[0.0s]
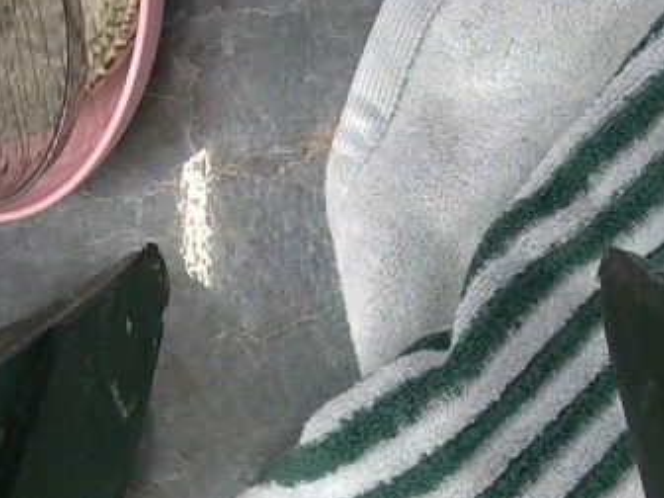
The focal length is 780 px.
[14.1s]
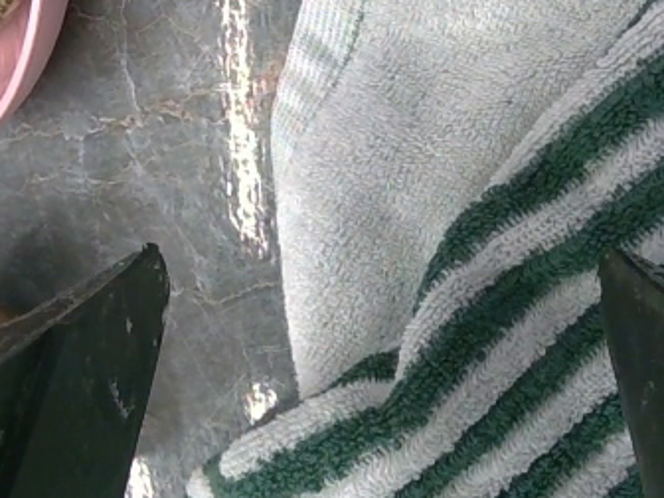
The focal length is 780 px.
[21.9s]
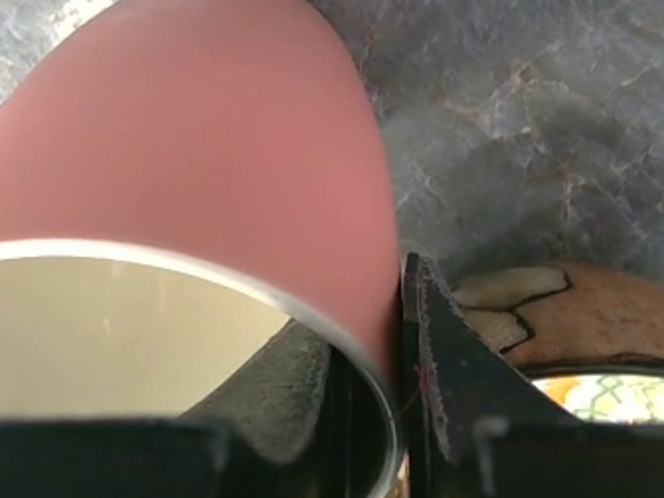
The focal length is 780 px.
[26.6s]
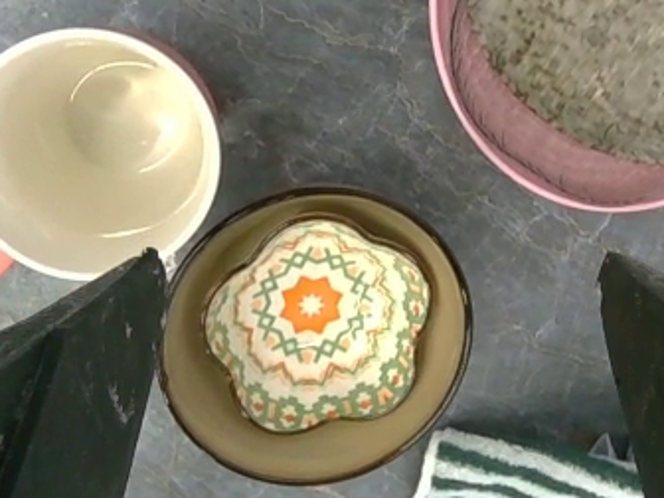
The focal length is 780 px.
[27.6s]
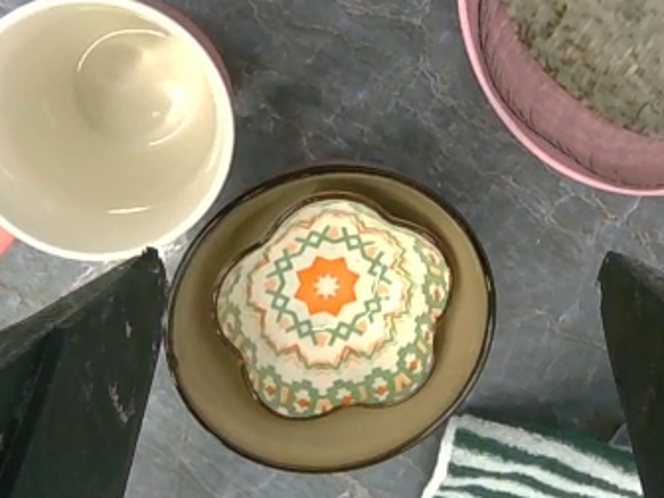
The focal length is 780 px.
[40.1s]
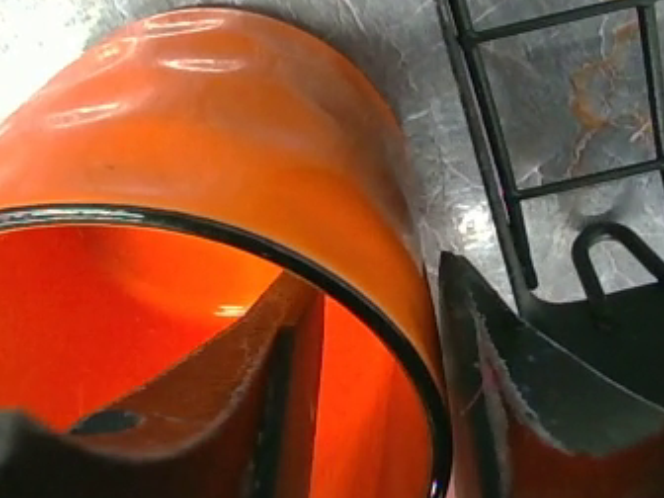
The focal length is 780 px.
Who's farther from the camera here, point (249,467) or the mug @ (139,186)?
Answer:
mug @ (139,186)
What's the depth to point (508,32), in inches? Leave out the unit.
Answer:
6.2
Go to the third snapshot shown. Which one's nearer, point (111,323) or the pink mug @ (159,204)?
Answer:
pink mug @ (159,204)
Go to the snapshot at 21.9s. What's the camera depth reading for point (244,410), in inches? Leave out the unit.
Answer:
3.2
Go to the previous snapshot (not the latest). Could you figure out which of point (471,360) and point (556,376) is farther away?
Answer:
point (556,376)
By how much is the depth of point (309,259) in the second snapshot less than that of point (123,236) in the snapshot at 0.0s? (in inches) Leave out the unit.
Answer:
5.7
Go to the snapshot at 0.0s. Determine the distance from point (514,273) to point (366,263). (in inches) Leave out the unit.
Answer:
1.8
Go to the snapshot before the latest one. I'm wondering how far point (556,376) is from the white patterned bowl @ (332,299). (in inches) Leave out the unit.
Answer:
5.3
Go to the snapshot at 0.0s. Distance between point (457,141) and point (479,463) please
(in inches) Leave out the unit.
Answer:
3.6
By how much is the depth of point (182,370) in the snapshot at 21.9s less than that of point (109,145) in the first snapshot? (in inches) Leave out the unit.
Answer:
4.3
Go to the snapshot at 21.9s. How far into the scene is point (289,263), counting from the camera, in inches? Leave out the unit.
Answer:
4.0
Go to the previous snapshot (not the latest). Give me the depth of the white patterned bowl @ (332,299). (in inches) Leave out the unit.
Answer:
14.0
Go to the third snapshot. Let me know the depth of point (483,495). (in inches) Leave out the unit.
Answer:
1.4
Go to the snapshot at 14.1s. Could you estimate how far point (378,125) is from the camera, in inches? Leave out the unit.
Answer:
7.0
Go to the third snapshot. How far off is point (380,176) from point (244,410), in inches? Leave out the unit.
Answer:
2.7
